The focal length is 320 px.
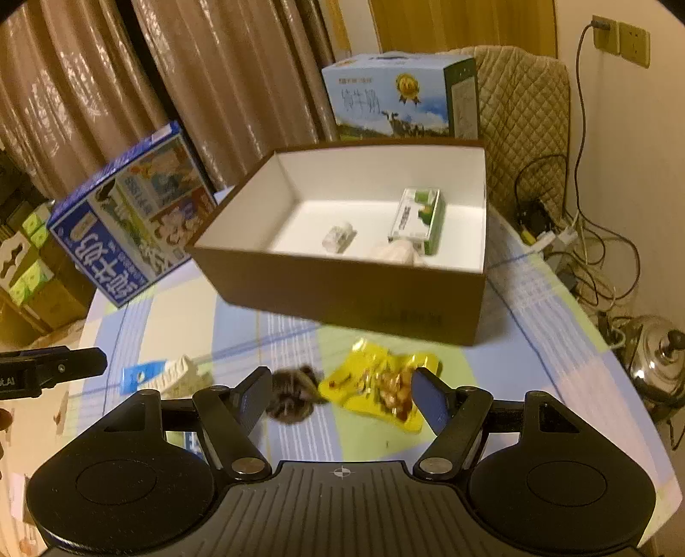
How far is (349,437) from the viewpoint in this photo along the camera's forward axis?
29.6 cm

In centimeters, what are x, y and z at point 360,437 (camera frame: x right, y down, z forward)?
(1.8, 13.8, 29.3)

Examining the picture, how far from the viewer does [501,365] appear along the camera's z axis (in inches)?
11.83

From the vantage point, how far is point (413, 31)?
1.655 ft

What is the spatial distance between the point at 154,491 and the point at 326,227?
490 mm

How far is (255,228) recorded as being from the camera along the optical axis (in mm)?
493

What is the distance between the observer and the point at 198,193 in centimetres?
48.5

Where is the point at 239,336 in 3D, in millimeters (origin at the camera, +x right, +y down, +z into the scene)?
(-137, 54, 413)

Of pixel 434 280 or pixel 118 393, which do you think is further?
pixel 118 393

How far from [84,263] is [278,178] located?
38.3cm

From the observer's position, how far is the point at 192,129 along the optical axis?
1.283m

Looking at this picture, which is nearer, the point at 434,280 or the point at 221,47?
the point at 434,280

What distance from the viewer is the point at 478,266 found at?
388 mm

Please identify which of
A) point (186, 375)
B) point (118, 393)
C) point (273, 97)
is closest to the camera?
point (186, 375)

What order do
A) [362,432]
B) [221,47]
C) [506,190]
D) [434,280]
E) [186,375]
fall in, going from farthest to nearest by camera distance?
[221,47] → [506,190] → [186,375] → [362,432] → [434,280]

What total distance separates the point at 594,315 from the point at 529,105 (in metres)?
0.542

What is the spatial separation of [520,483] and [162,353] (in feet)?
1.599

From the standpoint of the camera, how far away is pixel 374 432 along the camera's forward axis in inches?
11.54

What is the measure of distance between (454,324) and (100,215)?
537 mm

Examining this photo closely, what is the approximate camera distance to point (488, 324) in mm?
336

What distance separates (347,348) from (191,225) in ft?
1.180

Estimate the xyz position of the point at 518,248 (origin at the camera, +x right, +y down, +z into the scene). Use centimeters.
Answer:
(24.4, -6.7, 39.4)

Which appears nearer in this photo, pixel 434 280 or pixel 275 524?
pixel 275 524
